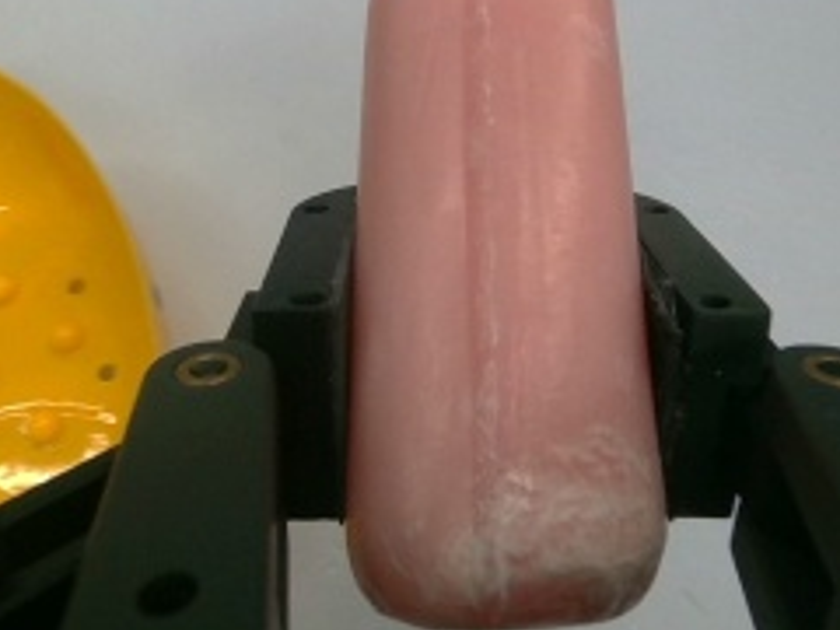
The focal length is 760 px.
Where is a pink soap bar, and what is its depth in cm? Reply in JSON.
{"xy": [505, 470], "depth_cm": 7.5}
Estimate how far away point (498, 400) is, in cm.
7.7
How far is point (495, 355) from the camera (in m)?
0.079
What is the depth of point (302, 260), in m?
0.090
